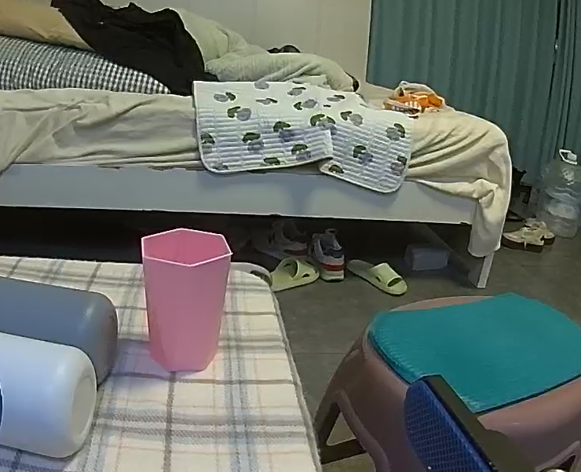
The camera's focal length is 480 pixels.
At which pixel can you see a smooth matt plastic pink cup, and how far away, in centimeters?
(x=184, y=297), 32 cm
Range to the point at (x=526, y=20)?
It's about 297 cm away.
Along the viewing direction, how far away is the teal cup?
I don't see any teal cup in this image.
